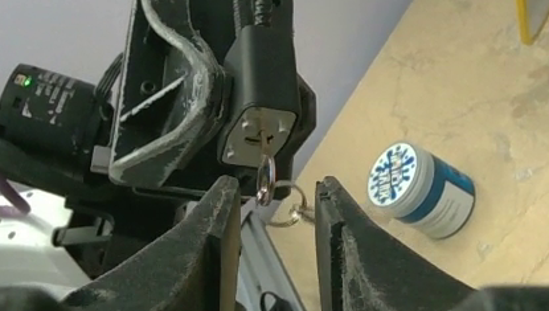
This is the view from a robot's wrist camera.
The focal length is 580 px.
[INFO] nearest pick (the spot at (180,65), the spot at (368,209)): the spot at (180,65)
[INFO] Distance (the spot at (438,9), the spot at (180,65)): 53.3 cm
[INFO] the spot at (160,12) depth from viewpoint: 23.0 cm
[INFO] shallower of the spot at (218,204) and the spot at (438,9): the spot at (218,204)
[INFO] measured depth of the spot at (293,266): 69.8 cm
[INFO] the spot at (499,217) depth: 46.3 cm
[INFO] measured distance the spot at (160,12) to the spot at (368,209): 42.7 cm
